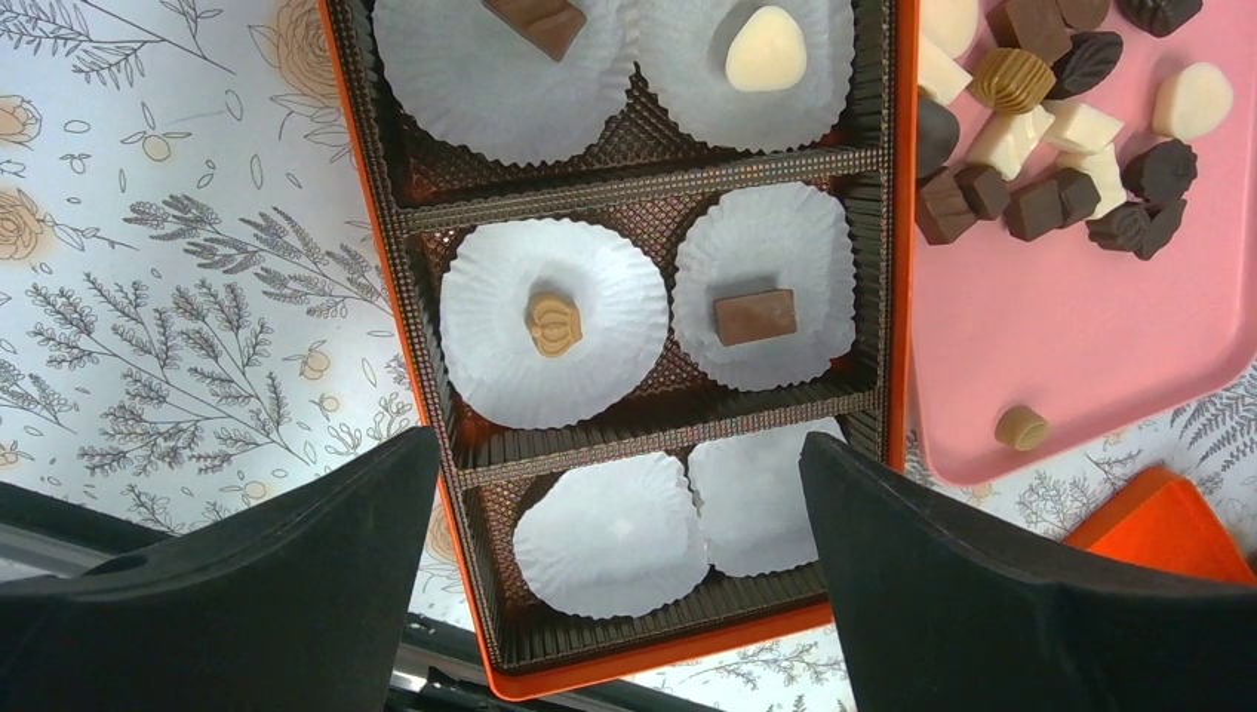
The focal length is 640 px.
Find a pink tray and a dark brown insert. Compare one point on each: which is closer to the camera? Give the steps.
Pink tray: pixel (1062, 327), depth ≈ 34.8 cm
Dark brown insert: pixel (648, 178), depth ≈ 23.6 cm
Depths: 23.6 < 34.8
Answer: dark brown insert
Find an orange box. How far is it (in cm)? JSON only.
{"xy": [1153, 530], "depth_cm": 41.4}
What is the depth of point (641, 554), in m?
0.330
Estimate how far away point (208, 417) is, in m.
0.276
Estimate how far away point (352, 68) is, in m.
0.205
